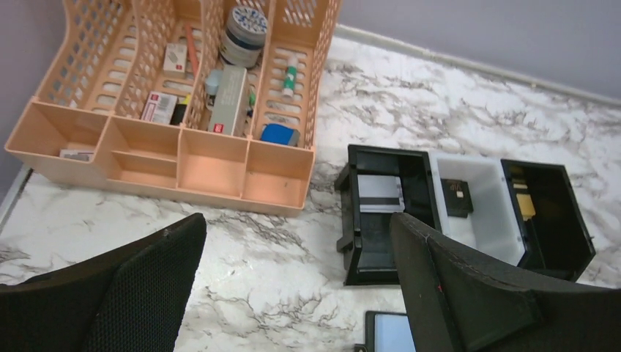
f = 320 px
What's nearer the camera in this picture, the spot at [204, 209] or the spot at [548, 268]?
the spot at [204, 209]
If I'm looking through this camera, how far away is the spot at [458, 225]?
~0.505 meters
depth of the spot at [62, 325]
~0.063 meters
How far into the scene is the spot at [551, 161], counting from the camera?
~0.607 meters
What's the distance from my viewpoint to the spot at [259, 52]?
~0.498 meters
